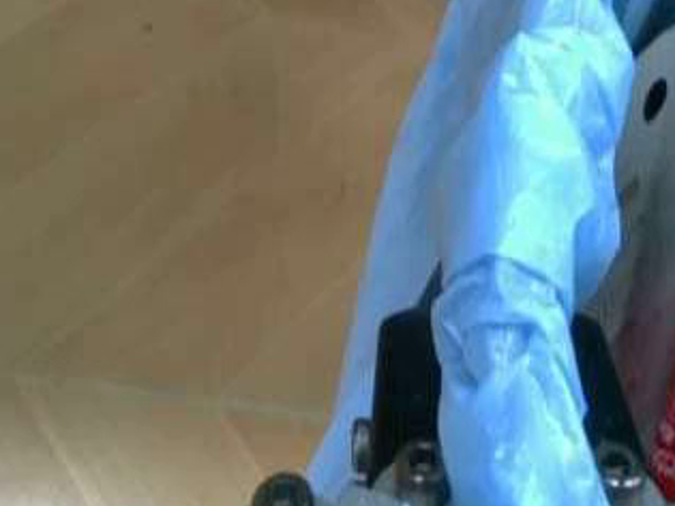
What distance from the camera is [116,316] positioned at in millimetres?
800

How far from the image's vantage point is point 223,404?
0.779m

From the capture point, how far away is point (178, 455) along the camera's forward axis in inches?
29.77

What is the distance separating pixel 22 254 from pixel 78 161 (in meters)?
0.102

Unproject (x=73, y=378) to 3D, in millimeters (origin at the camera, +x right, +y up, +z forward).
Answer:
(-272, -100, 772)

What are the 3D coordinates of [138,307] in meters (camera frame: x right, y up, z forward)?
(-0.215, -0.046, 0.806)

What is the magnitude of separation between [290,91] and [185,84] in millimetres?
129

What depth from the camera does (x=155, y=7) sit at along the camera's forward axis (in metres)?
0.944

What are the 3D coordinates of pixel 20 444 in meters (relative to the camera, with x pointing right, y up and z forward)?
(-0.315, -0.146, 0.744)

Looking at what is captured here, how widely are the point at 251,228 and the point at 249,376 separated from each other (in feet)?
0.457

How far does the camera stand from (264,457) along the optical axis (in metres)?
0.763

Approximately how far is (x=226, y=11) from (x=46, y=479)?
48.7 centimetres

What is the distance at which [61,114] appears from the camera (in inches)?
34.49

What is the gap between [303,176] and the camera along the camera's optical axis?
886 millimetres

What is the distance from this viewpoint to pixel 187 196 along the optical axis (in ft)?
2.816

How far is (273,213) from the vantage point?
86.4cm

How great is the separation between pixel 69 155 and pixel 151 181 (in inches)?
3.68
